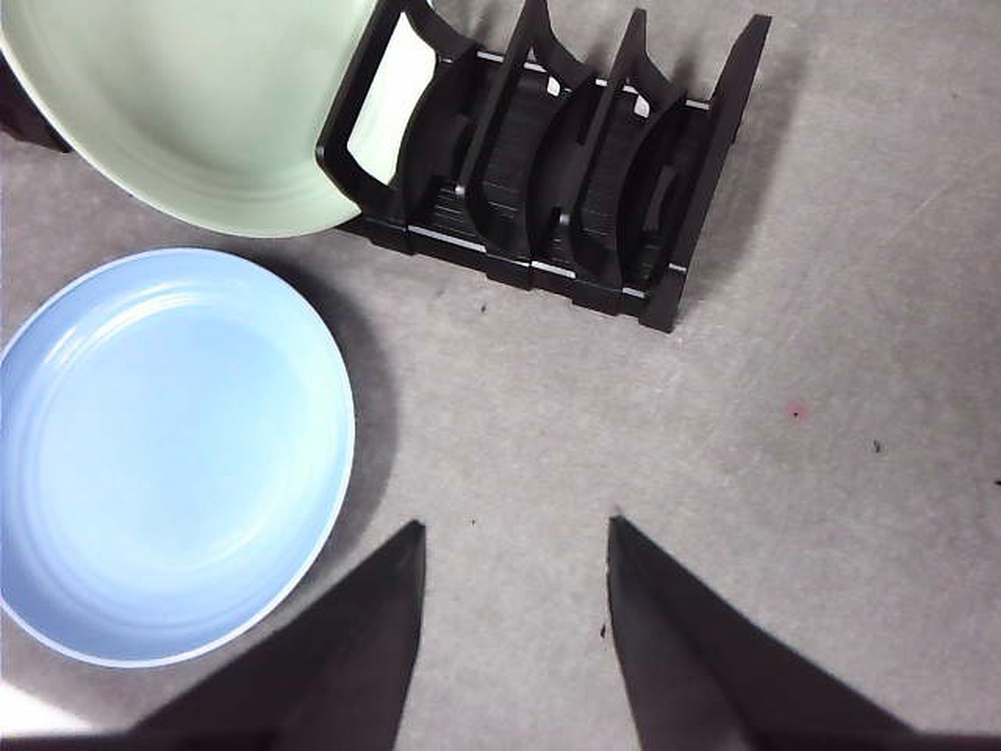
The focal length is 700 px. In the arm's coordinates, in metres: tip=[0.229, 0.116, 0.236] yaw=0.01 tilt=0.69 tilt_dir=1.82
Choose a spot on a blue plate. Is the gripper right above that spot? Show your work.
Blue plate: pixel (165, 454)
Spot straight below the gripper: (599, 574)
Offset right in the image ≈ -0.215 m
Offset up in the image ≈ 0.056 m
Image right, in the arm's axes = (cos(yaw), sin(yaw)) = (cos(0.01), sin(0.01)) = (1.000, 0.010)
Image up, in the arm's axes = (-sin(yaw), cos(yaw)) = (-0.010, 1.000)
Move = offset right × image right + offset up × image up = -0.215 × (1.000, 0.010) + 0.056 × (-0.010, 1.000) = (-0.216, 0.054) m
New position = tip + move = (0.229, 0.116) + (-0.216, 0.054) = (0.013, 0.170) m
Distance to move = √((-0.216)² + 0.054²) = 0.223 m
Lined up (within 0.02 m)? 0.223 ≥ 0.02, so no
